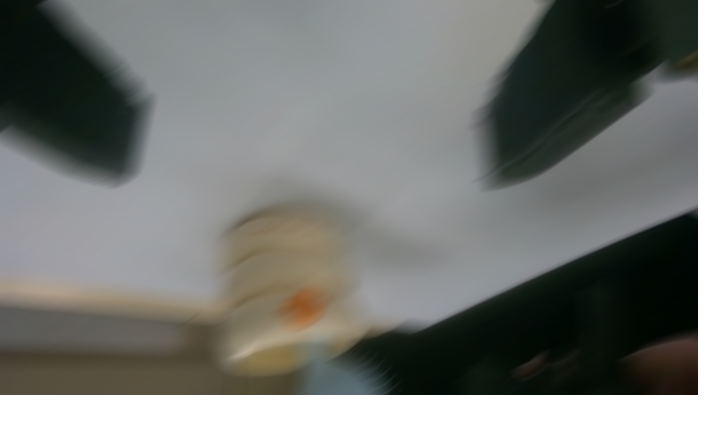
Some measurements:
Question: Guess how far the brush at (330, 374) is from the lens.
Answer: 10.0 inches.

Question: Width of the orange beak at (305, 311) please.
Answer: 0.8 inches.

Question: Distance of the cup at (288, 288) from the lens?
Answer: 9.4 inches.

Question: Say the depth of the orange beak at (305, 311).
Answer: 8.9 inches.

